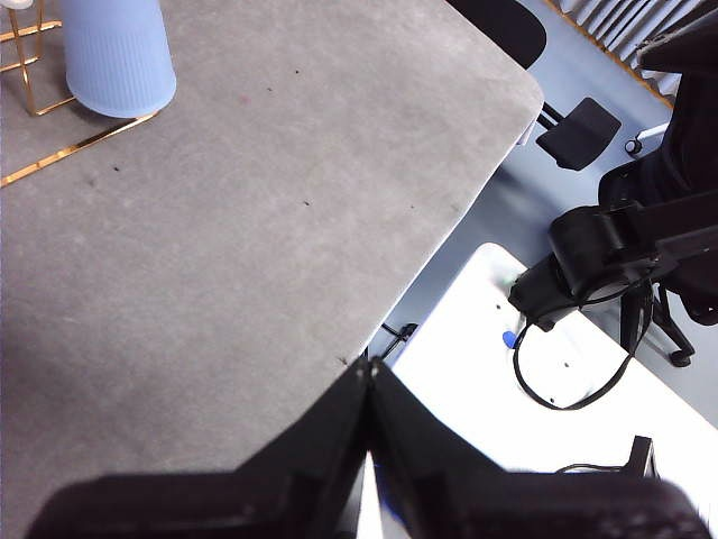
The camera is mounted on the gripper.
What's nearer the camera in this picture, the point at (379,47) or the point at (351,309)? The point at (351,309)
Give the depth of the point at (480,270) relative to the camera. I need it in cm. About 56.3 cm
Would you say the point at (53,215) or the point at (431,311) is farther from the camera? The point at (431,311)
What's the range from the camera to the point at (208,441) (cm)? About 35.8 cm
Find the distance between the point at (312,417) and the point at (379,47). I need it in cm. About 67.5 cm
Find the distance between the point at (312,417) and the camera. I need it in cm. About 9.7 cm
